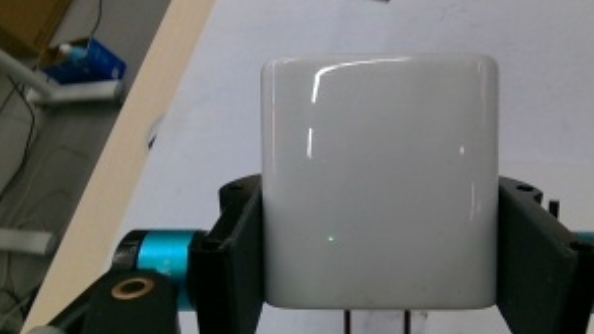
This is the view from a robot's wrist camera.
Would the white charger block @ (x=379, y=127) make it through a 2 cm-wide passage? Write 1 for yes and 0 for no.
0
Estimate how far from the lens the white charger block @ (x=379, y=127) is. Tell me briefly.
Relative to the camera, the white charger block @ (x=379, y=127) sits at a depth of 7.6 cm.
